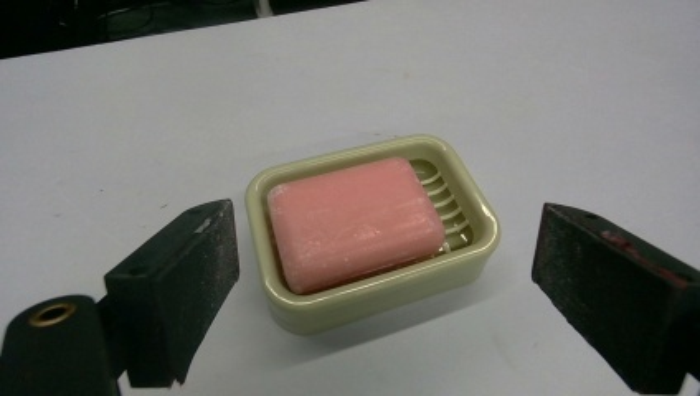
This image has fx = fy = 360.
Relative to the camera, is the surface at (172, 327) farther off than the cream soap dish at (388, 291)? no
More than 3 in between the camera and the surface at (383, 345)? yes
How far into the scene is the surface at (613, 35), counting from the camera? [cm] about 33.9 cm
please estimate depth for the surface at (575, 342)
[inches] about 7.1 in
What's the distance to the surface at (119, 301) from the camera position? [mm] about 62 mm
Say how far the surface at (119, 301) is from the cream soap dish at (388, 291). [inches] about 4.8 in
